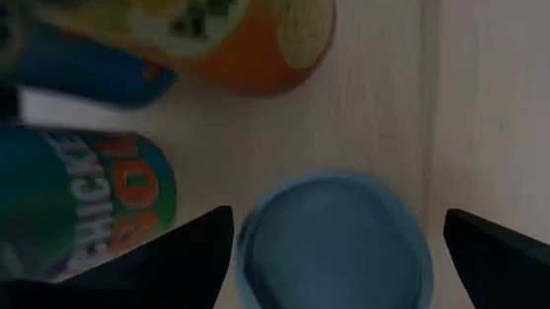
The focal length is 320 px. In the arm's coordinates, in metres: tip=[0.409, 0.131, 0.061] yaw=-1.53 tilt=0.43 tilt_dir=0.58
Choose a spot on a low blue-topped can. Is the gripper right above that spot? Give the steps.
Low blue-topped can: at (336, 256)
Going straight down, the gripper lands at: (347, 225)
Gap right in the picture: about -0.002 m
Gap up in the picture: about -0.010 m
Picture right, in the arm's axes = (cos(yaw), sin(yaw)) = (cos(-1.53), sin(-1.53)) = (0.041, -0.999)
Picture up, in the arm's axes = (-sin(yaw), cos(yaw)) = (0.999, 0.041)
Move = gap right * picture right + gap up * picture up = -0.002 * (0.041, -0.999) + (-0.010) * (0.999, 0.041) = (-0.010, 0.002) m
Goal = tip + move = (0.409, 0.131) + (-0.010, 0.002) = (0.399, 0.133) m
Length of the move = sqrt((-0.010)^2 + 0.002^2) = 0.010 m
Lined up (within 0.02 m)? 0.010 < 0.02, so yes
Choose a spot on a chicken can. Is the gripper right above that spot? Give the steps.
Chicken can: at (89, 202)
Going straight down, the gripper lands at: (347, 225)
Gap right in the picture: about -0.072 m
Gap up in the picture: about 0.009 m
Picture right, in the arm's axes = (cos(yaw), sin(yaw)) = (cos(-1.53), sin(-1.53)) = (0.041, -0.999)
Picture up, in the arm's axes = (-sin(yaw), cos(yaw)) = (0.999, 0.041)
Move = gap right * picture right + gap up * picture up = -0.072 * (0.041, -0.999) + 0.009 * (0.999, 0.041) = (0.006, 0.072) m
Goal = tip + move = (0.409, 0.131) + (0.006, 0.072) = (0.415, 0.203) m
Length of the move = sqrt(0.006^2 + 0.072^2) = 0.072 m
Lined up (within 0.02 m)? 0.072 >= 0.02, so no
